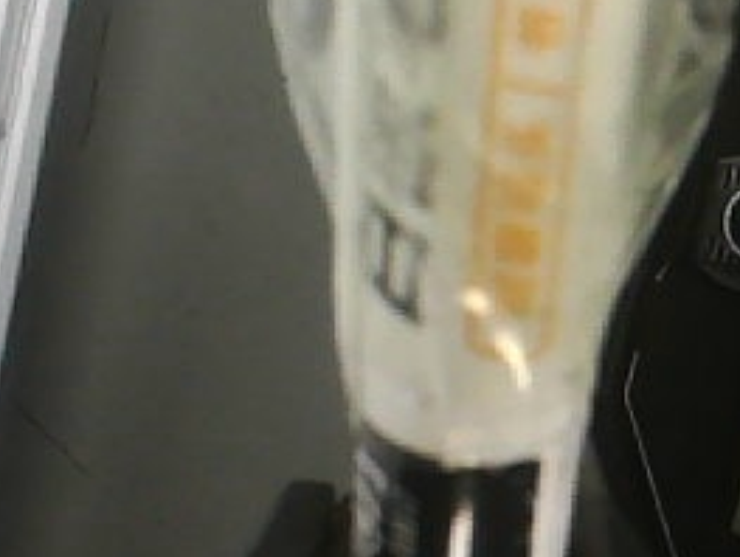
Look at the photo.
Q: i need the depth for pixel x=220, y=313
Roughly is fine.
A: 1045 millimetres
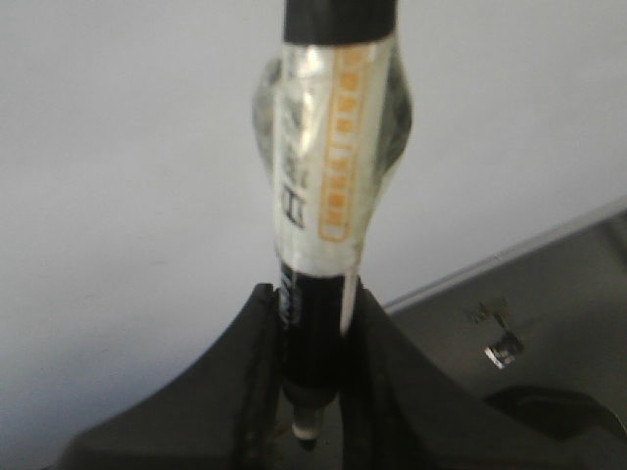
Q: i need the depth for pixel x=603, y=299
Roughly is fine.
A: 1148 millimetres
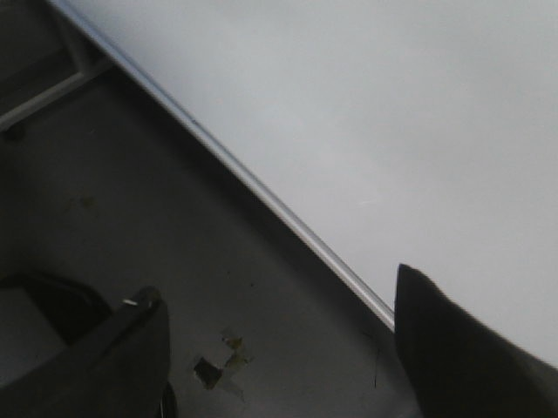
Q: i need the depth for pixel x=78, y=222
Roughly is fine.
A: 1096 millimetres
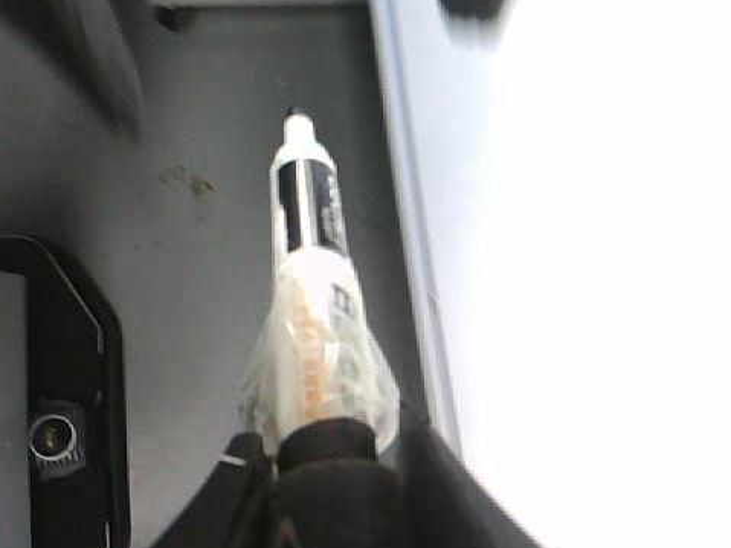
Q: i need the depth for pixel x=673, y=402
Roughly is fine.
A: 332 millimetres
